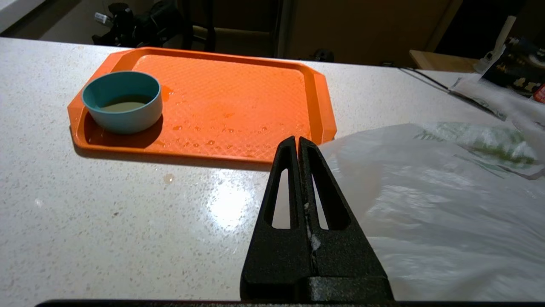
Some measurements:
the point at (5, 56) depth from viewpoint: 54.6 centimeters.
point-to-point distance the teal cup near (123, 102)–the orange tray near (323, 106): 35.7 centimeters.
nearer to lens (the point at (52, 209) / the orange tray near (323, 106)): The point at (52, 209).
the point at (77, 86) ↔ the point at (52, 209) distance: 26.6 centimeters.
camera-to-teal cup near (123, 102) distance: 47.1 centimeters.
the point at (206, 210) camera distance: 36.3 centimeters.
